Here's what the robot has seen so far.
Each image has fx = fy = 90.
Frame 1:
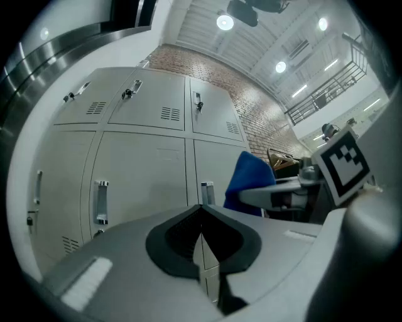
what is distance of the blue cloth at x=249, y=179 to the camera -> Roughly 13.6 cm
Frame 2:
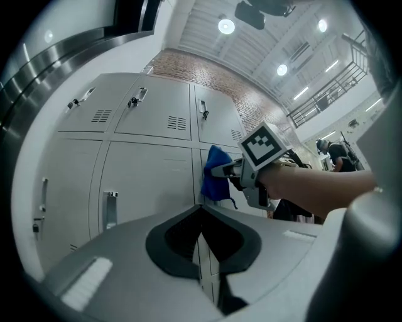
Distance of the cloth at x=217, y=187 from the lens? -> Roughly 24.3 cm
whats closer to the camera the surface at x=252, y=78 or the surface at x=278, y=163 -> The surface at x=278, y=163
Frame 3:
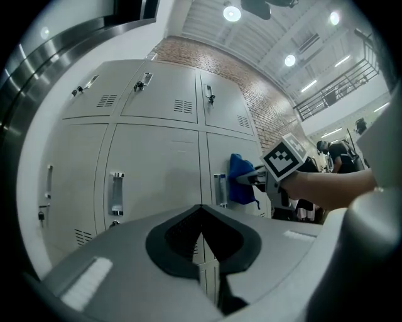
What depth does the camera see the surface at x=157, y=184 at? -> Roughly 23.0 cm
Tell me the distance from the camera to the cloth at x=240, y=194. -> Roughly 26.1 cm
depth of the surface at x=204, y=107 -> Roughly 36.3 cm
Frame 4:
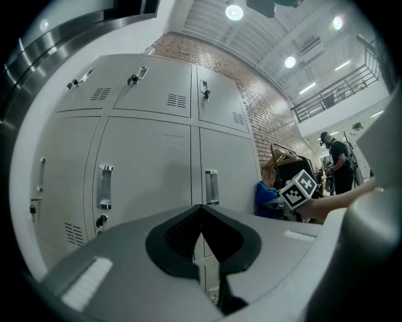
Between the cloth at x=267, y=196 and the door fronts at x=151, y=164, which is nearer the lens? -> The door fronts
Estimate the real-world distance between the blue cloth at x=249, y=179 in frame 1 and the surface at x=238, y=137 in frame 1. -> Roughly 34.6 cm
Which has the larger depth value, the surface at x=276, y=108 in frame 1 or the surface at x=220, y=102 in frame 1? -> The surface at x=276, y=108 in frame 1
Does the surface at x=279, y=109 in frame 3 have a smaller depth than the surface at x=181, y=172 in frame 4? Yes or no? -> No
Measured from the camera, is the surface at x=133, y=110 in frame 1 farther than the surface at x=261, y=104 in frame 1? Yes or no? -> No
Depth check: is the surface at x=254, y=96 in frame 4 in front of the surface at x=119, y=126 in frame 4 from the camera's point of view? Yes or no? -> No
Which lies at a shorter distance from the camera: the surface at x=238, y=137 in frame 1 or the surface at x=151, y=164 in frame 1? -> The surface at x=151, y=164 in frame 1
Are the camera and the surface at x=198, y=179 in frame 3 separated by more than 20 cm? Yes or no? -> Yes
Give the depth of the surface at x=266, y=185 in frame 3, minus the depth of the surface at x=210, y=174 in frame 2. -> -7.5 cm
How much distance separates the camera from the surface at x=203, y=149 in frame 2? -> Roughly 34.0 cm
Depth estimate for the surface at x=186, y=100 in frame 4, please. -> Roughly 33.1 cm
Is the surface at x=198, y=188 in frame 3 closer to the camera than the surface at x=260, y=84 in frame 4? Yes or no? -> Yes
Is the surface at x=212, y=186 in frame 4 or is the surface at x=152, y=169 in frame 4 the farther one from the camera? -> The surface at x=212, y=186 in frame 4
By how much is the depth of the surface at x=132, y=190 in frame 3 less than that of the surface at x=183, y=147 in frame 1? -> 9.6 cm
